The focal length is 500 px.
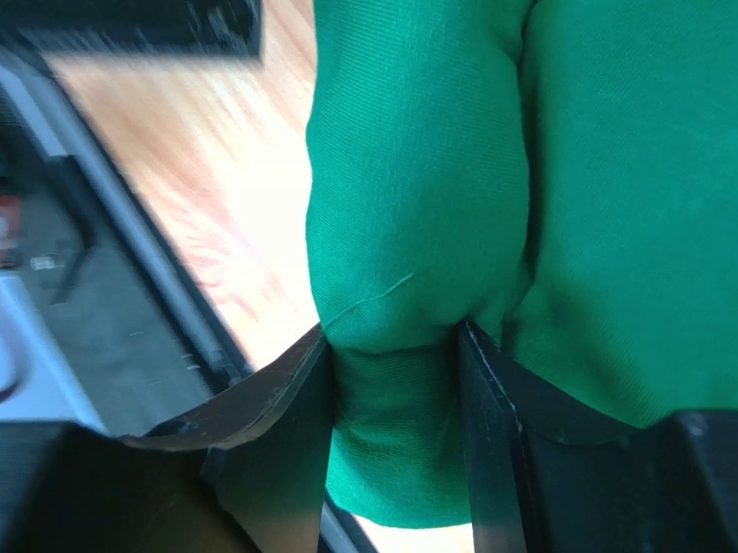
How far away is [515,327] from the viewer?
0.473ft

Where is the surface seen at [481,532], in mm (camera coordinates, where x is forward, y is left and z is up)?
(93, -21, -49)

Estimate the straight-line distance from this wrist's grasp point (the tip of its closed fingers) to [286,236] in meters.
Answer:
0.07

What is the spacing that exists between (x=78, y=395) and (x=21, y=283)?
0.08m

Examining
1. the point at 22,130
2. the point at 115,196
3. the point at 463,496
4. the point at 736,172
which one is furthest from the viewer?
the point at 22,130

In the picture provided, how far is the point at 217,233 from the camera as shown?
0.23 m

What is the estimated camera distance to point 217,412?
0.08m

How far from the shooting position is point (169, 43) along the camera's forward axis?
92 mm

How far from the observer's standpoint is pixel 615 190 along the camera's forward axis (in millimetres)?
122

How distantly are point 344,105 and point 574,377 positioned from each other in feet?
0.32

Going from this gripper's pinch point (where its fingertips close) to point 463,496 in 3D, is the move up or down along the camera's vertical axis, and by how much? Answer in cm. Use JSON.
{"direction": "down", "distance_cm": 4.3}

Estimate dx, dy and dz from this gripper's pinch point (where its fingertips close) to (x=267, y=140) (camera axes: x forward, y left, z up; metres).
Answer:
(0.047, 0.047, 0.070)

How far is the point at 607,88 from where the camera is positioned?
11.8 centimetres

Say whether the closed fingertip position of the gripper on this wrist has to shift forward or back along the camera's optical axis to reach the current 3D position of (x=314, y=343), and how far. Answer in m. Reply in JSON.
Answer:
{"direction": "back", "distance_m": 0.029}

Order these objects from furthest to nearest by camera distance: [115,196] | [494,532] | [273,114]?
1. [115,196]
2. [273,114]
3. [494,532]

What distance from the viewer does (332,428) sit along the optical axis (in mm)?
126

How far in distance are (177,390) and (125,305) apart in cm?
5.6

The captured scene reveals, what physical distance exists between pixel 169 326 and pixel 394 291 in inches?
7.49

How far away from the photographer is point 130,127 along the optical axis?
24.5 cm

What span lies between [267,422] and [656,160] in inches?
4.23

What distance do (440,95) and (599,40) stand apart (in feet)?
0.14

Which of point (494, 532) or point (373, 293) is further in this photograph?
point (373, 293)

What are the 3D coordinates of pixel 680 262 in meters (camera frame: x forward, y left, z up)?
(0.118, -0.078, 0.004)

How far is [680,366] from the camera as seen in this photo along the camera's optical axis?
0.402ft

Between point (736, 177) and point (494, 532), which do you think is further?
point (736, 177)

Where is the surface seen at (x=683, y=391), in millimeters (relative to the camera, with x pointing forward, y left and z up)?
(123, -82, -30)

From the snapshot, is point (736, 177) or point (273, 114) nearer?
point (736, 177)
